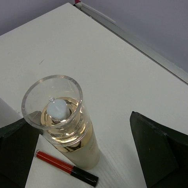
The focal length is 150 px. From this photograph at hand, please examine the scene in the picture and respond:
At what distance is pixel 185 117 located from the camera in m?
0.257

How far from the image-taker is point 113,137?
0.815ft

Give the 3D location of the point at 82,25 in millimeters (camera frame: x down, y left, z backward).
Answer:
(-190, 32, -423)

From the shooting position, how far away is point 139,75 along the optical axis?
1.021 feet

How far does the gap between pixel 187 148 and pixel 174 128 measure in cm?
20.6

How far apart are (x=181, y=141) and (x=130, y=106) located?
19.9 cm

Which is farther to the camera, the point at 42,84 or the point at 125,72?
the point at 125,72

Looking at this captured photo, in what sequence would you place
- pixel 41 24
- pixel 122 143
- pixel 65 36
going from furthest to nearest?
pixel 41 24
pixel 65 36
pixel 122 143

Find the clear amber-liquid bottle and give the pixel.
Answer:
[63, 124]

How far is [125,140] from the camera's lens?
244mm

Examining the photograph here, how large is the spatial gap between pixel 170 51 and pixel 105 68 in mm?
141

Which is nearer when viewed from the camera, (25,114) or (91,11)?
(25,114)

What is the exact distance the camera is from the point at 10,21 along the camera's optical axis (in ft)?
1.513

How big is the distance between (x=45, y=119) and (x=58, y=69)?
0.251m

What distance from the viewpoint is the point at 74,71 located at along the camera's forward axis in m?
0.334

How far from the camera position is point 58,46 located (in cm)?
38.6

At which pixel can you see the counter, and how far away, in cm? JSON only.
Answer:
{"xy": [125, 74], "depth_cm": 31.6}

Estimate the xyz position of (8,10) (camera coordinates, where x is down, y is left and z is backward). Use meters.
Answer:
(-0.250, 0.255, -0.442)

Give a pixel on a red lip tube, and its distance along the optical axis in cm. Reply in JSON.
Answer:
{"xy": [65, 168], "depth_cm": 22.0}

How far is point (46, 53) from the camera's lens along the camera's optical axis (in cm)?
37.4
